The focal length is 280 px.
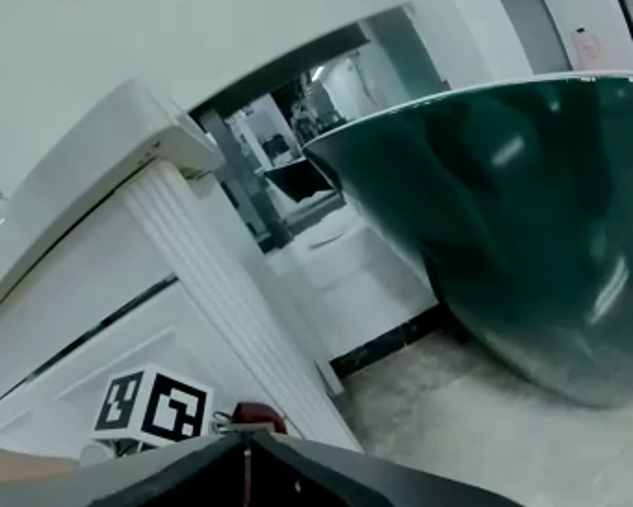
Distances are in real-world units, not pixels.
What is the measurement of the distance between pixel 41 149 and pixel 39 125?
0.269 feet

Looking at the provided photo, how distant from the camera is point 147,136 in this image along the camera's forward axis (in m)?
0.16

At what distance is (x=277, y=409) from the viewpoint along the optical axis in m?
0.30

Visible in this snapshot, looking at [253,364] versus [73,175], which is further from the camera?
[253,364]

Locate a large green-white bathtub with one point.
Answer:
(568, 234)

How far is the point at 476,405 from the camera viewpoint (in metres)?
0.60

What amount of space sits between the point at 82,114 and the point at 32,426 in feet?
2.87

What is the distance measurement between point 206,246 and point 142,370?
0.400 ft

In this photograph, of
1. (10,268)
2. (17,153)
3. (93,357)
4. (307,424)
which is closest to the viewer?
(10,268)

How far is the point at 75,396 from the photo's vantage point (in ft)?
0.77

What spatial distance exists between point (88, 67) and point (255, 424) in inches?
41.39

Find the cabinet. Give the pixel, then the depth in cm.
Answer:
(180, 311), 24.0 cm

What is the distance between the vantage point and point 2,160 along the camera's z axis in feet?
1.95

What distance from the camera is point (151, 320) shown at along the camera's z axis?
23.5 cm

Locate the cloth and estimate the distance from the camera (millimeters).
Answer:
[257, 415], 286 millimeters

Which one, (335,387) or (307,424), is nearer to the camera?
(307,424)

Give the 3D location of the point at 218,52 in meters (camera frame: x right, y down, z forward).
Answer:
(-0.251, -0.596, 0.720)

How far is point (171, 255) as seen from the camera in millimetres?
223

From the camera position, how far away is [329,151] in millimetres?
311

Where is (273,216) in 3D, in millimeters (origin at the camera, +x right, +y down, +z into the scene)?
(-137, -124, 930)
